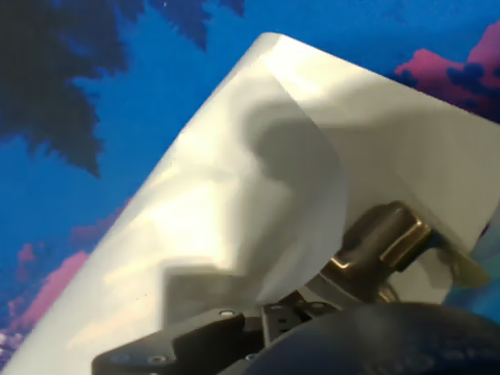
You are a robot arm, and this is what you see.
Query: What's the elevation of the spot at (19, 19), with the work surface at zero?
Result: Its height is 0.0cm.
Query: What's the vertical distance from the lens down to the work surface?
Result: It's 25.2cm up.
